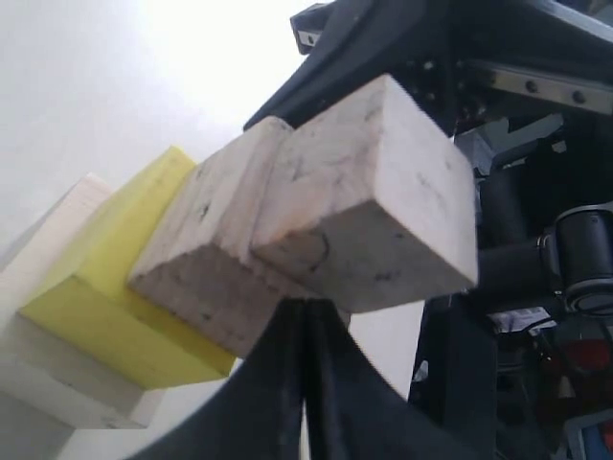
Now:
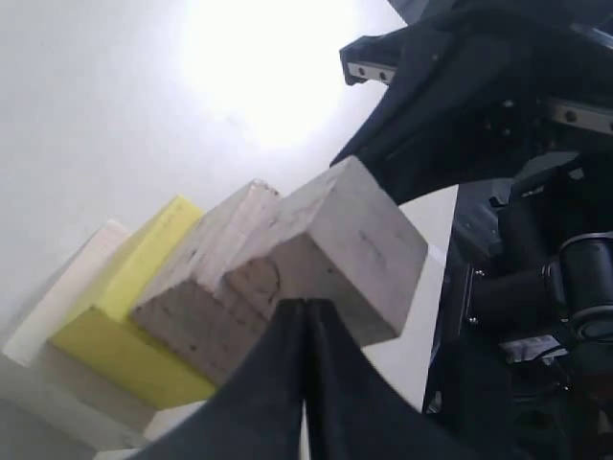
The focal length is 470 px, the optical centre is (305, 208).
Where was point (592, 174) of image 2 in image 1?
[574, 148]
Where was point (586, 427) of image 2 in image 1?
[548, 392]
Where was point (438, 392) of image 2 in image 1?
[424, 361]
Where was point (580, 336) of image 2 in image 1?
[573, 309]
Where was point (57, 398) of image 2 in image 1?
[30, 375]
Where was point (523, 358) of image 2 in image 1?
[510, 329]
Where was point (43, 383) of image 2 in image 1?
[13, 360]
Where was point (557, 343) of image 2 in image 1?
[547, 315]
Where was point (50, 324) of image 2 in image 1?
[20, 292]
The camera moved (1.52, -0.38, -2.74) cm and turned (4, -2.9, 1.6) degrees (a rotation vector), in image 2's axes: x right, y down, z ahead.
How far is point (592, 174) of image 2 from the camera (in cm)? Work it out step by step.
Match in image 1: (574, 148)
Lens distortion: small
Corrected for the turn = (574, 148) rotated by (-4, 2.9, -1.6) degrees = (603, 172)
Shift in x = 603 - 592 = 11 px
Pixels from centre = 603 - 305 = 298 px
Depth = (focal length × move right - pixels from centre × move ahead) / shift = (470 × 1.52 - 298 × (-2.74)) / 11 = (714.4 - (-816.52)) / 11 = 1530.92 / 11 = 139.2 cm
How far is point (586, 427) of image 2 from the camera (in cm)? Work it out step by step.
Match in image 1: (548, 392)
Lens distortion: small
Corrected for the turn = (548, 392) rotated by (-4, 2.9, -1.6) degrees = (593, 429)
Shift in x = 593 - 586 = 7 px, too small to triangulate
Depth ≈ 216.0 cm
